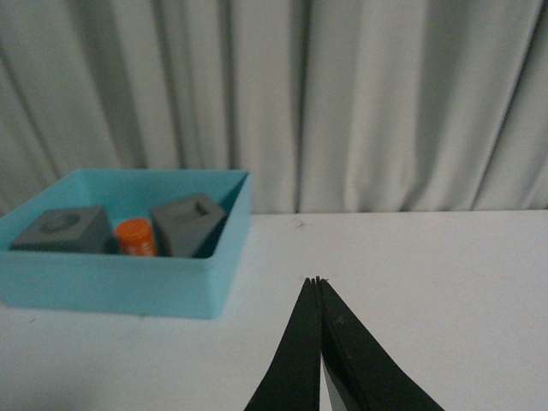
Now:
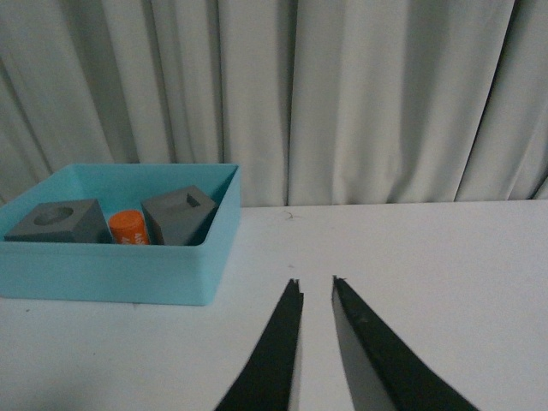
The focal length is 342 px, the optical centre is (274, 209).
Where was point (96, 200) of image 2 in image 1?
[103, 207]
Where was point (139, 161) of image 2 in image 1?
[146, 165]
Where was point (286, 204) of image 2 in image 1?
[297, 211]
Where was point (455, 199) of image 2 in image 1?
[471, 208]
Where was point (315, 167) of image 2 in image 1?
[327, 173]
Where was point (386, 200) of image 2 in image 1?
[399, 209]
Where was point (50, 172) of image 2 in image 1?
[57, 177]
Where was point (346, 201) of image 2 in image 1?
[358, 209]
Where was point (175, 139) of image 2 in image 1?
[183, 144]
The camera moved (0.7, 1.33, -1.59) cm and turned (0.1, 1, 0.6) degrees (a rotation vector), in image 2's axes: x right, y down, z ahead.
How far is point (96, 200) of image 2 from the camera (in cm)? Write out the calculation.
Same point in image 1: (103, 207)
Lens distortion: small
Without the rotation = (103, 207) rotated by (-0.1, -1, -0.6) degrees = (95, 209)
Disparity in y = 209 - 200 = 9 px, too small to triangulate
Depth by eye ~ 51.4 cm
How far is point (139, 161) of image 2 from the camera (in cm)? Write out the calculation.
Same point in image 1: (146, 165)
Lens distortion: small
Without the rotation = (146, 165) rotated by (-0.1, -1, -0.6) degrees = (139, 167)
Disparity in y = 167 - 161 = 6 px, too small to triangulate
Depth by eye ~ 61.0 cm
